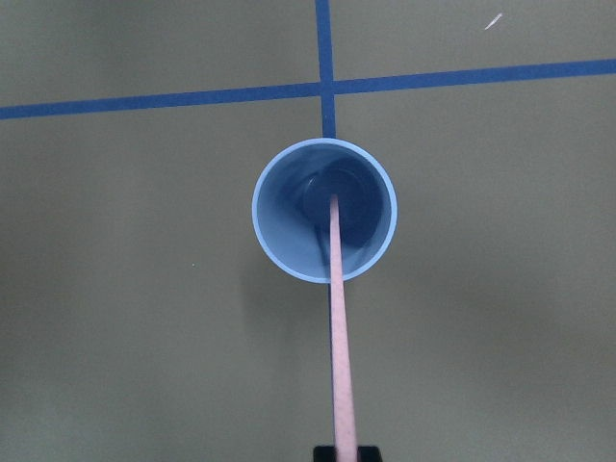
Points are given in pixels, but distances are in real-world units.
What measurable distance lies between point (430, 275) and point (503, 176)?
0.091m

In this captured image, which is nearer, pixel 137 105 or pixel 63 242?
pixel 137 105

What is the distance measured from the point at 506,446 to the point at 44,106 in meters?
0.465

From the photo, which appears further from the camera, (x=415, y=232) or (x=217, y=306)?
(x=217, y=306)

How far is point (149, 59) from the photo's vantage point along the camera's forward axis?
350 mm

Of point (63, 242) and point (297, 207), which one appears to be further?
point (63, 242)

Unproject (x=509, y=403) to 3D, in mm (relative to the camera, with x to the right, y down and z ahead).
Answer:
(157, 136, 347)

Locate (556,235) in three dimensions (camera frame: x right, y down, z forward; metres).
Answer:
(0.182, 0.004, 0.326)

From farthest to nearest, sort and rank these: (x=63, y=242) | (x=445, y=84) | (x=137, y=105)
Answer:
1. (x=63, y=242)
2. (x=137, y=105)
3. (x=445, y=84)

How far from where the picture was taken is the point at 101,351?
0.390 m

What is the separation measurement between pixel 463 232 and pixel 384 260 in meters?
0.062

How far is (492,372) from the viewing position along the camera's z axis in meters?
0.346

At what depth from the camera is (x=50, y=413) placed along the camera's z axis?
0.406 metres

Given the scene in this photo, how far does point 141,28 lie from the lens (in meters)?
0.347

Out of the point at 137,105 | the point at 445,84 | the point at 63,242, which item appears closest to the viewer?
the point at 445,84

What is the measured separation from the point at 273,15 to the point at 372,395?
0.306 metres

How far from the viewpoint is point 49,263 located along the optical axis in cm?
38.5

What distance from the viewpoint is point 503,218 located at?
0.330 meters

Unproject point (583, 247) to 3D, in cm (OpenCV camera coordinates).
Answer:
(20.1, 1.3, 32.5)

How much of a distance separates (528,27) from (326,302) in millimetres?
248

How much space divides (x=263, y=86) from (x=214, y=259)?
0.143 meters

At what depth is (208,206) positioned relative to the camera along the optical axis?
35.9 centimetres

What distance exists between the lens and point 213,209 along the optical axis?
0.359 metres
